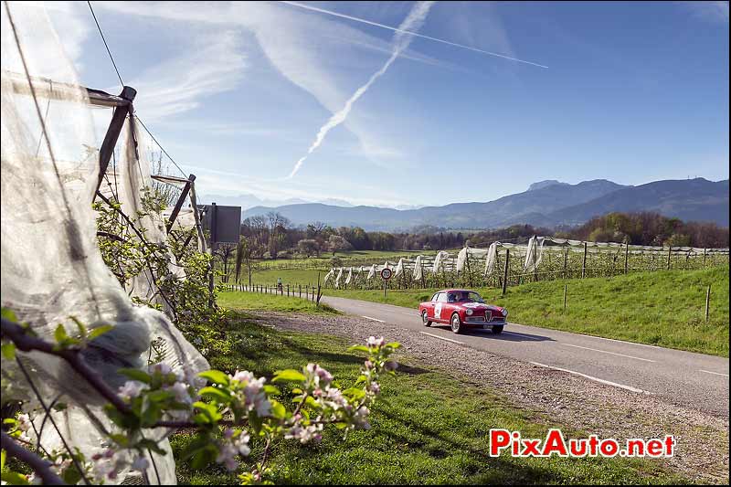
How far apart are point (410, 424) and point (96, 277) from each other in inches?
157

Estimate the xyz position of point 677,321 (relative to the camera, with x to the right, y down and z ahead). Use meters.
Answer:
(8.64, 2.15, 13.33)

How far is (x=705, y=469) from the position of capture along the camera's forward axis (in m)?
4.19

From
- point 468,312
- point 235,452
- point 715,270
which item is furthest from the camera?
point 715,270

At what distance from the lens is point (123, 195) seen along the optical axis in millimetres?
4309

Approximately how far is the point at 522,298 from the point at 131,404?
63.8ft

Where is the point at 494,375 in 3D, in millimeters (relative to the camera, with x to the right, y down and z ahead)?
(2079, 2130, 7742)

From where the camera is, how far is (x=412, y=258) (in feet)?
198

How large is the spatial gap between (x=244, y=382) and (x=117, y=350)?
1.48ft

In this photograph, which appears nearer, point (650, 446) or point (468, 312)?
point (650, 446)

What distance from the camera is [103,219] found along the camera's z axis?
4012 millimetres

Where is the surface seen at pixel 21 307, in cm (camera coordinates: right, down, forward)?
(-101, 19, 142)

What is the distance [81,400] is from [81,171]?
1114 mm

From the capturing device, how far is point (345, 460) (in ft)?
13.2

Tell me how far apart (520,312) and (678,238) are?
1948cm

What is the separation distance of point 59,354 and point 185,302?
10.2ft

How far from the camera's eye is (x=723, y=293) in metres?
14.2

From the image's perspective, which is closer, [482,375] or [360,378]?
[360,378]

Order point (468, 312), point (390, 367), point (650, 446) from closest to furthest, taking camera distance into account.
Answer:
point (390, 367), point (650, 446), point (468, 312)

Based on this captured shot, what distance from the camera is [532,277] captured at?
24891mm

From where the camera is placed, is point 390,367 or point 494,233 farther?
point 494,233

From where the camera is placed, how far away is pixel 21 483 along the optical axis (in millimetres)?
1521

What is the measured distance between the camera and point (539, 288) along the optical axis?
20594mm
